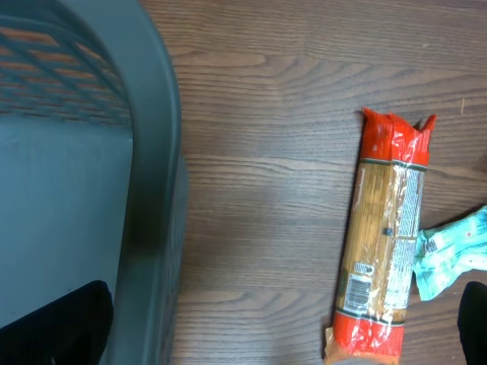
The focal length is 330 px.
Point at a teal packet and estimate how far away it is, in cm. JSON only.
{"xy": [469, 244], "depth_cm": 38.8}
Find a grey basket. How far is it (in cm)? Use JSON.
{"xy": [111, 121], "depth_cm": 34.1}
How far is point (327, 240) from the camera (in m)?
0.404
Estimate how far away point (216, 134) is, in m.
0.391
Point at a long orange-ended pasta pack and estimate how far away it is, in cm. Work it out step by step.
Location: (365, 333)
Opposite edges: (347, 234), (415, 244)
Size in pixels = √((415 - 347)² + (244 - 234)²) = 69 px
True size ≈ 7.7 cm
Depth = focal length · true size / size in pixels = 330 · 7.7 / 69 = 36.8 cm
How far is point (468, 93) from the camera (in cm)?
41.6
